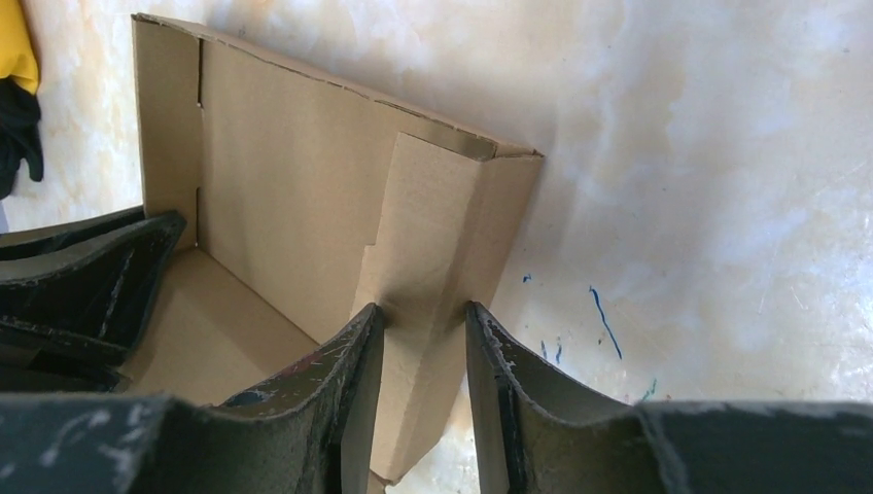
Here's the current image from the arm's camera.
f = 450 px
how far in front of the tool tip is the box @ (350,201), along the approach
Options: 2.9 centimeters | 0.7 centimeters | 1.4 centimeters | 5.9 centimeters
5.9 centimeters
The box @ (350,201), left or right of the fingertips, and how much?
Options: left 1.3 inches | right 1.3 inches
left 1.3 inches
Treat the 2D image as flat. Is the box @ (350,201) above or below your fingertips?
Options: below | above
above
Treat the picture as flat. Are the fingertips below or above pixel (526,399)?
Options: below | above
above
